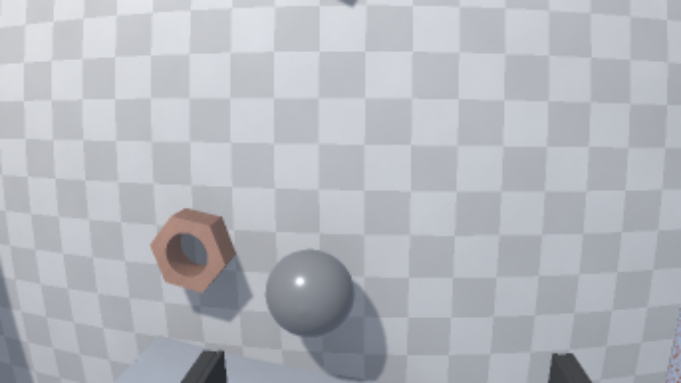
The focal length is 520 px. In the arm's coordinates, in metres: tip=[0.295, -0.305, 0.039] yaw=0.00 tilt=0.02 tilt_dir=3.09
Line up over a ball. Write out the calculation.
Ball: pixel (310, 294)
Where the gripper would land: (392, 266)
Offset right in the picture: about -0.037 m
Offset up in the picture: about 0.000 m
Picture right, in the arm's axes = (cos(yaw), sin(yaw)) = (cos(0.00), sin(0.00)) = (1.000, 0.000)
Picture up, in the arm's axes = (-sin(yaw), cos(yaw)) = (0.000, 1.000)
Move = offset right * picture right + offset up * picture up = -0.037 * (1.000, 0.000) + 0.000 * (0.000, 1.000) = (-0.037, 0.000) m
Target = tip + move = (0.295, -0.305) + (-0.037, 0.000) = (0.258, -0.305) m
Length of the move = sqrt((-0.037)^2 + 0.000^2) = 0.037 m
Lined up already (within 0.02 m)? 0.037 >= 0.02, so no
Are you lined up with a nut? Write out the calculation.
Nut: pixel (177, 258)
Where the gripper would land: (392, 266)
Offset right in the picture: about -0.119 m
Offset up in the picture: about 0.002 m
Picture right, in the arm's axes = (cos(yaw), sin(yaw)) = (cos(0.00), sin(0.00)) = (1.000, 0.000)
Picture up, in the arm's axes = (-sin(yaw), cos(yaw)) = (0.000, 1.000)
Move = offset right * picture right + offset up * picture up = -0.119 * (1.000, 0.000) + 0.002 * (0.000, 1.000) = (-0.119, 0.002) m
Target = tip + move = (0.295, -0.305) + (-0.119, 0.002) = (0.176, -0.303) m
Length of the move = sqrt((-0.119)^2 + 0.002^2) = 0.119 m
Lined up (within 0.02 m)? 0.119 >= 0.02, so no
